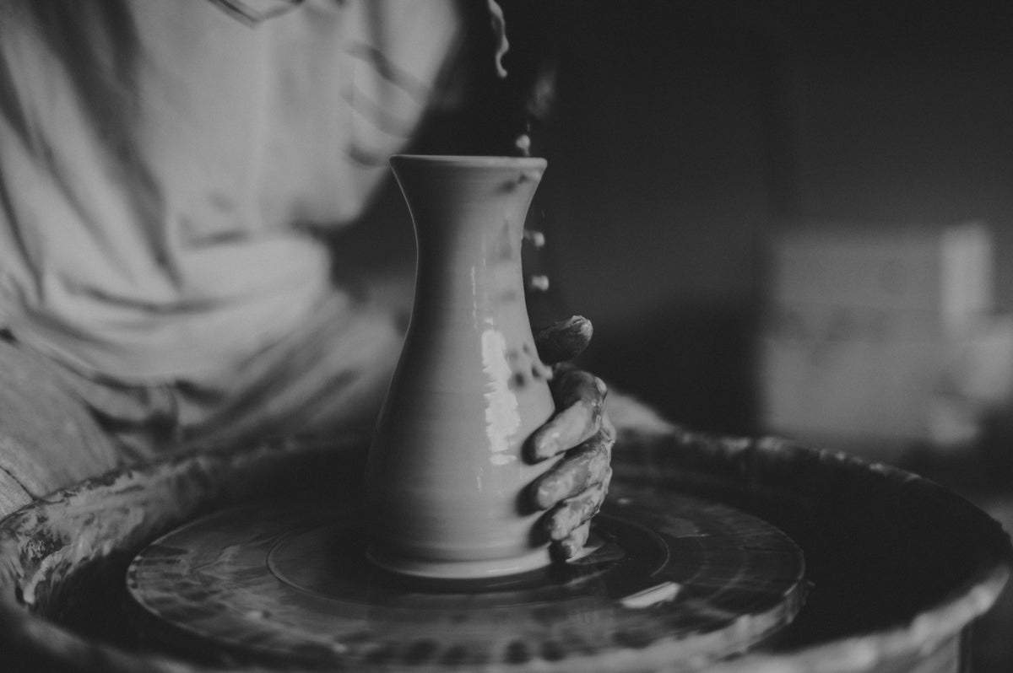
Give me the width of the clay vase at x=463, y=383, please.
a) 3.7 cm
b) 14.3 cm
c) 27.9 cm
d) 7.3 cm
d)

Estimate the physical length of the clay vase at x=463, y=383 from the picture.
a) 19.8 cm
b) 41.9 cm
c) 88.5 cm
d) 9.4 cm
a)

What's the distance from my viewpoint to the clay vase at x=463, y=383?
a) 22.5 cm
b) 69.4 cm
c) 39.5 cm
b)

